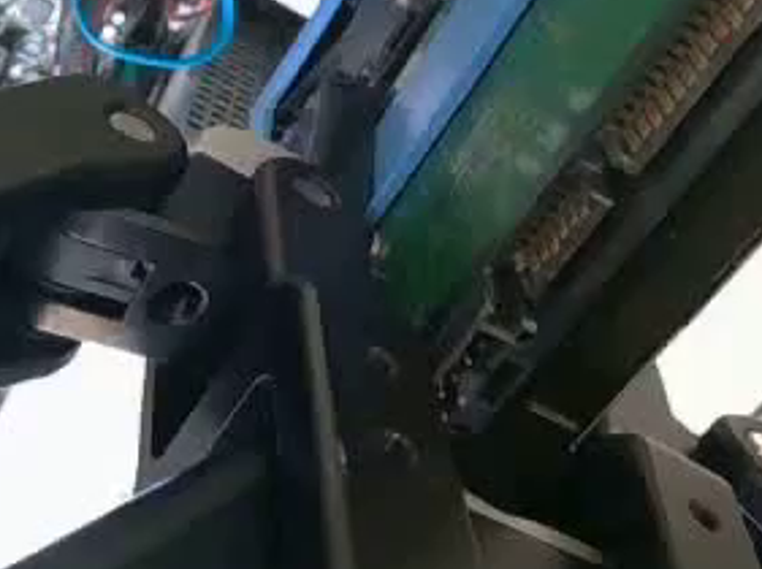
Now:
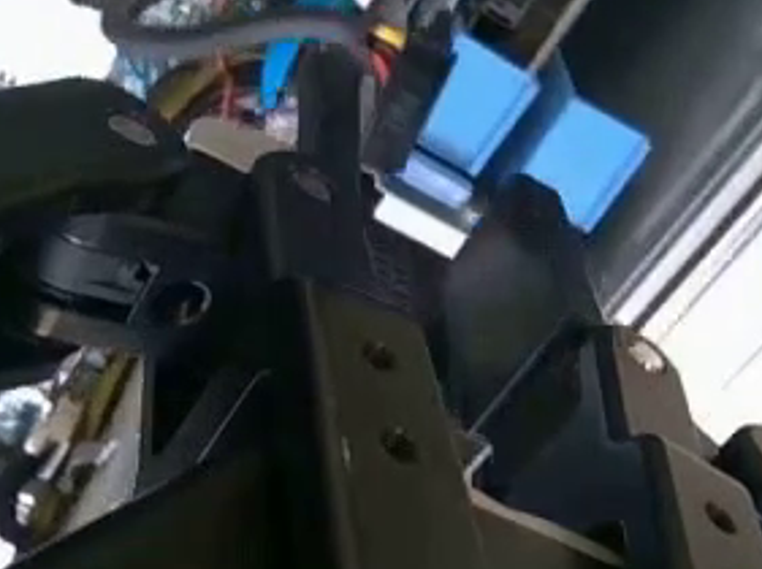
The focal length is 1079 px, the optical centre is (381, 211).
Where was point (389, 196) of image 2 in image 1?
out of view
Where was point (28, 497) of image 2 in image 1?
hidden
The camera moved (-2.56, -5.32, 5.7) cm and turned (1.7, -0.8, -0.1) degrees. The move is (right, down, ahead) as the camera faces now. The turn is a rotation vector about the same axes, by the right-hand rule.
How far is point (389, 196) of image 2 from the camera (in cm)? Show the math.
Match in image 1: out of view, so can't triangulate
Estimated depth ≈ 24.2 cm
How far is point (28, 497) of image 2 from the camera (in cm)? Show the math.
Match in image 1: hidden, so can't triangulate
Estimated depth ≈ 42.2 cm
